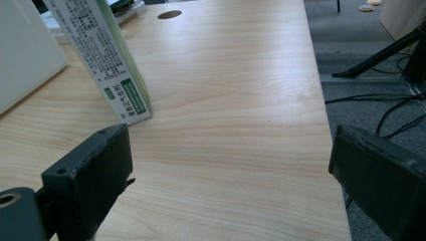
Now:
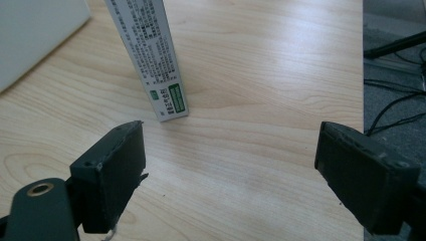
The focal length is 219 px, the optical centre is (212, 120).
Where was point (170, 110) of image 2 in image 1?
[130, 111]
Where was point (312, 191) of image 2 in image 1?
[281, 155]
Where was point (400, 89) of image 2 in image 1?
[390, 98]
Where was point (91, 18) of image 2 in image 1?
[68, 66]
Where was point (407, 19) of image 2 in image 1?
[373, 40]
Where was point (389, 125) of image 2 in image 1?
[392, 133]
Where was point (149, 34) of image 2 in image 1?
[87, 25]
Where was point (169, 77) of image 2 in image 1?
[118, 71]
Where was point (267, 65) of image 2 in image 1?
[226, 67]
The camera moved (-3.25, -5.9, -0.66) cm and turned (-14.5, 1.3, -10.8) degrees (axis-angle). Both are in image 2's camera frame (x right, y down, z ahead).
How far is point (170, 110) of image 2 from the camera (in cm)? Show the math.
Same point in image 1: (130, 111)
Lens distortion: small
Without the rotation = (130, 111) rotated by (14.5, -1.3, 10.8) degrees = (128, 37)
Disparity in y = 37 - 110 = -73 px
Pixels from centre = 37 - 120 = -83 px
Depth = (focal length × move down - pixels from centre × move ahead) / disparity = (219 × (-5.9) - (-83) × (-0.66)) / (-73) = (-1292.1 - 54.78) / (-73) = -1346.88 / (-73) = 18.5 cm
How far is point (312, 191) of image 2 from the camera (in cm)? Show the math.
Same point in image 1: (281, 155)
Lens distortion: small
Without the rotation = (281, 155) rotated by (14.5, -1.3, 10.8) degrees = (272, 111)
Disparity in y = 111 - 191 = -80 px
Pixels from centre = 111 - 120 = -9 px
Depth = (focal length × move down - pixels from centre × move ahead) / disparity = (219 × (-5.9) - (-9) × (-0.66)) / (-80) = (-1292.1 - 5.94) / (-80) = -1298.04 / (-80) = 16.2 cm
